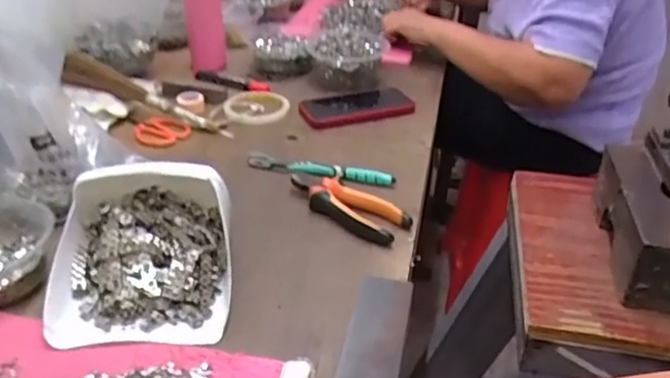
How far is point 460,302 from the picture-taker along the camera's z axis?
3.114 feet

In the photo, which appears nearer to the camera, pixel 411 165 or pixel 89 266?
pixel 89 266

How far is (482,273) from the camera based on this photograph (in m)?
0.89

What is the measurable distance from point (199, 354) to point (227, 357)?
24 millimetres

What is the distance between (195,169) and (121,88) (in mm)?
348

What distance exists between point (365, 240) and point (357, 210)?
0.05 meters

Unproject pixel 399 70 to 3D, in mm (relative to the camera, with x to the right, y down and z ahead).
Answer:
(111, -203, 1012)

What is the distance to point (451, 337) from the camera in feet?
3.16

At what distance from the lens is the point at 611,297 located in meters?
0.60

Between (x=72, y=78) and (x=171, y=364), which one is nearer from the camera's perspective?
(x=171, y=364)

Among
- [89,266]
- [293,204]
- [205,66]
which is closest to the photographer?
[89,266]

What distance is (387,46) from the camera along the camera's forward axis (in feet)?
3.30

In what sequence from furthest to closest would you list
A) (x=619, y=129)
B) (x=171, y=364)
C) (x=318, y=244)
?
(x=619, y=129) → (x=318, y=244) → (x=171, y=364)

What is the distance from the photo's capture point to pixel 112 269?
51.8cm

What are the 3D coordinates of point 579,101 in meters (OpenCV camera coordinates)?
(0.439, -0.157, 1.054)

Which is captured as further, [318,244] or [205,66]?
[205,66]

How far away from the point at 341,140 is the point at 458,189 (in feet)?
3.45

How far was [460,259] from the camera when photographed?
150.1cm

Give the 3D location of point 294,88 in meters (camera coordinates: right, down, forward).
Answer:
(-0.063, -0.158, 0.920)

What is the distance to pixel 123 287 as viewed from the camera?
50.9 centimetres

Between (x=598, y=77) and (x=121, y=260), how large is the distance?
0.87 m

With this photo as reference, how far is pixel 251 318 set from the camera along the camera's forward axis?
52.1cm

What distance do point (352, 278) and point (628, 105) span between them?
2.753 ft
